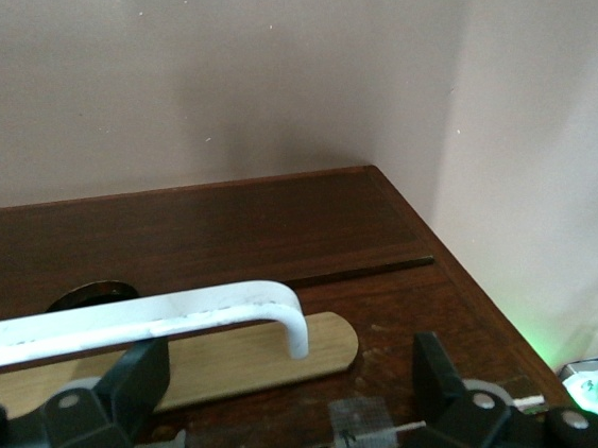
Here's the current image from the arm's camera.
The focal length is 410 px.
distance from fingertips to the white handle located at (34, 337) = 8.8 centimeters
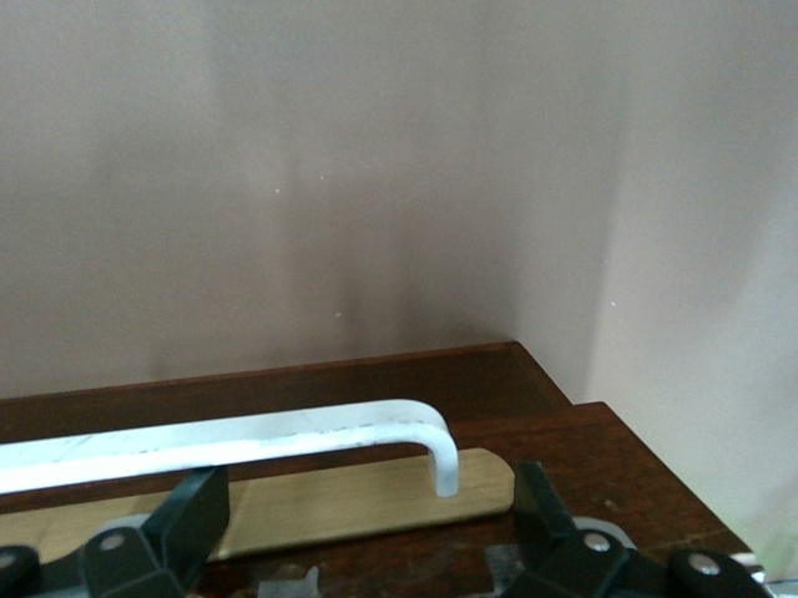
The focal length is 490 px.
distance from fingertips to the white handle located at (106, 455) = 8.1 centimeters
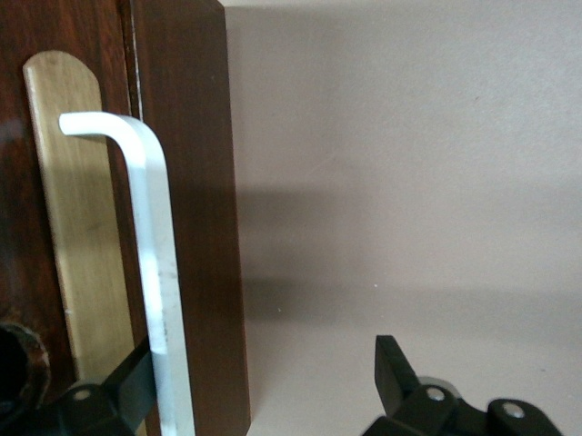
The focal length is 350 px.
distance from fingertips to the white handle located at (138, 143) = 10.9 centimeters
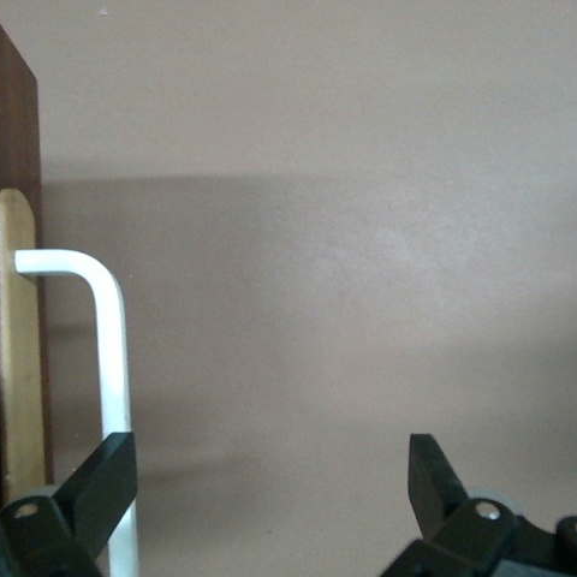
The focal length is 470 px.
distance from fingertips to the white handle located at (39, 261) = 10.5 centimeters
